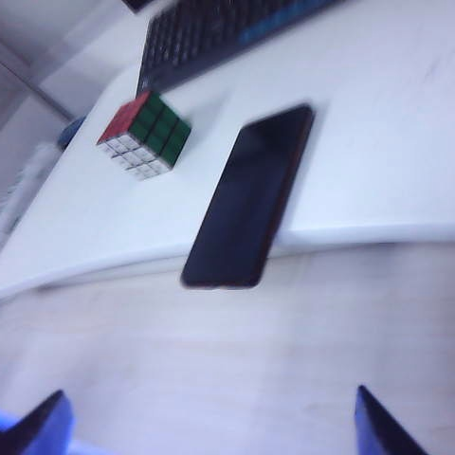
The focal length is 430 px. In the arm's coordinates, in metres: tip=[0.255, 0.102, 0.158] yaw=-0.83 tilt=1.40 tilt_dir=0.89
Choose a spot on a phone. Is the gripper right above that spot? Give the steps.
Phone: pixel (251, 194)
Going straight down, the gripper lands: below the picture
Error right in the picture ~ -0.064 m
Error up in the picture ~ 0.191 m
Picture right, in the arm's axes = (cos(yaw), sin(yaw)) = (cos(-0.83), sin(-0.83)) = (0.675, -0.738)
Picture up, in the arm's axes = (-sin(yaw), cos(yaw)) = (0.738, 0.675)
Move = error right * picture right + error up * picture up = -0.064 * (0.675, -0.738) + 0.191 * (0.738, 0.675) = (0.098, 0.176) m
Target = tip + move = (0.255, 0.102) + (0.098, 0.176) = (0.353, 0.278) m
Length of the move = sqrt(0.098**2 + 0.176**2) = 0.201 m
Lined up (within 0.02 m)? 0.201 >= 0.02, so no
